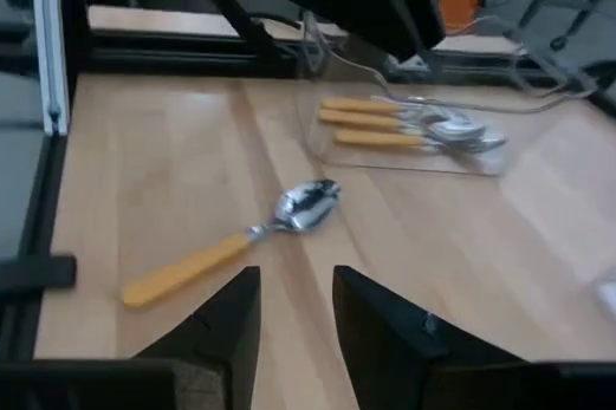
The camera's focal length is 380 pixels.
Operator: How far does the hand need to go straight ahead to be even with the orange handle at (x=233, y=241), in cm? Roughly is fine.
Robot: Around 16 centimeters.
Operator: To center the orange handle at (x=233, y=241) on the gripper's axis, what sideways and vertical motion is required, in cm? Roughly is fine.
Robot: Left: 3 centimeters, then down: 6 centimeters.
